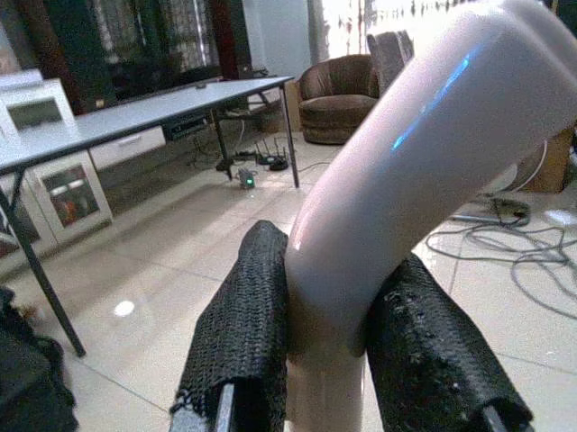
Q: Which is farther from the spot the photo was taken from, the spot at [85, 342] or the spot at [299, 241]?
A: spot at [85, 342]
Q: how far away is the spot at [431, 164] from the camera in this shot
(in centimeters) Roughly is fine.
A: 6
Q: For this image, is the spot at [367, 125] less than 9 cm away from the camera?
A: yes
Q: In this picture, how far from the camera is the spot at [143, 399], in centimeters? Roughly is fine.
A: 98
